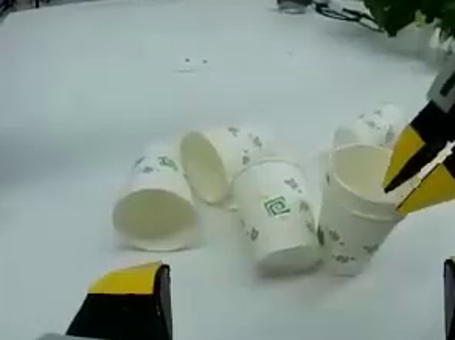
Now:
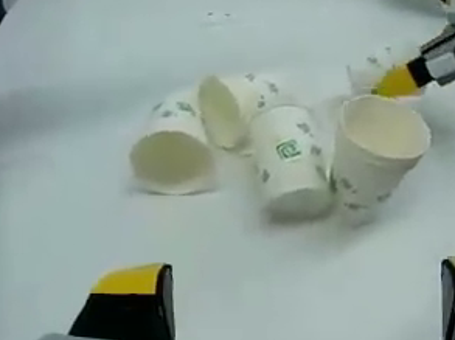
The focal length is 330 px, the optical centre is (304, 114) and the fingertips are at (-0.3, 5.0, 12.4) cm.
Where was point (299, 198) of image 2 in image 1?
[290, 255]
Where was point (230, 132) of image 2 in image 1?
[215, 187]
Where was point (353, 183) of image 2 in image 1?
[340, 235]
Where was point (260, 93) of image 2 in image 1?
[243, 148]
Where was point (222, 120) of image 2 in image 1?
[206, 175]
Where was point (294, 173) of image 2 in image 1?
[284, 230]
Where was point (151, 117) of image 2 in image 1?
[133, 172]
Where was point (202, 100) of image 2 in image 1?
[185, 155]
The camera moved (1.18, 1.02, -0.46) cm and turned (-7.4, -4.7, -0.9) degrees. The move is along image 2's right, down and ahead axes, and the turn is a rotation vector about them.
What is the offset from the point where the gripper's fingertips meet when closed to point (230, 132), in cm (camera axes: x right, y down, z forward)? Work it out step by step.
Match in image 1: (215, 187)
Lens distortion: too large to triangulate
Estimated depth ≈ 32.1 cm
Right of the camera ≈ -7.4 cm
Down from the camera ≈ 1.9 cm
Offset = (right, down, depth) - fingertips = (-7.4, 1.9, 32.1) - (-0.3, 5.0, 12.4) = (-7.1, -3.1, 19.7) cm
Would closing now pinch that exact spot? no
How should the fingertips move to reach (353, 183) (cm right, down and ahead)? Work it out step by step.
Match in image 1: (340, 235)
Lens distortion: too large to triangulate
Estimated depth ≈ 25.5 cm
Right of the camera ≈ 3.8 cm
Down from the camera ≈ 5.5 cm
Offset = (right, down, depth) - fingertips = (3.8, 5.5, 25.5) - (-0.3, 5.0, 12.4) = (4.1, 0.5, 13.1) cm
Would closing now pinch that exact spot? no
